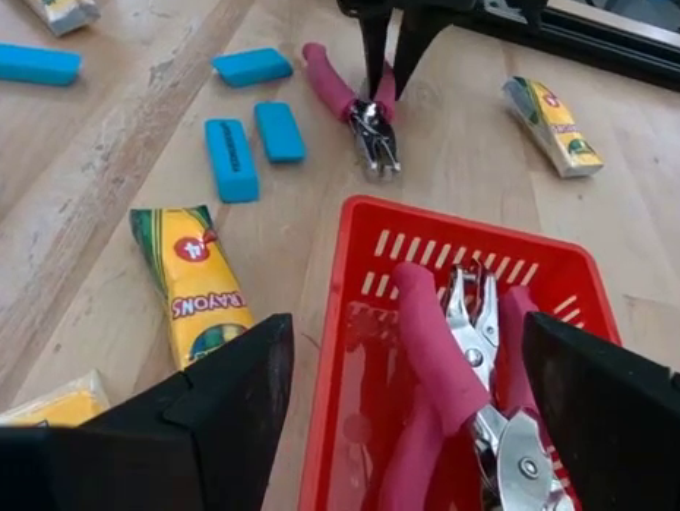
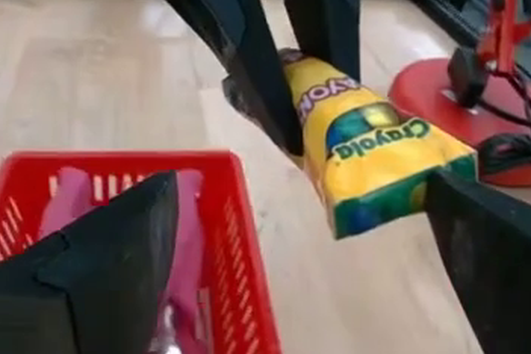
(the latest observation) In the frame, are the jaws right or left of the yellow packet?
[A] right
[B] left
[B]
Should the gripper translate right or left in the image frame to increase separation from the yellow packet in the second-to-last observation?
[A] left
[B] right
[B]
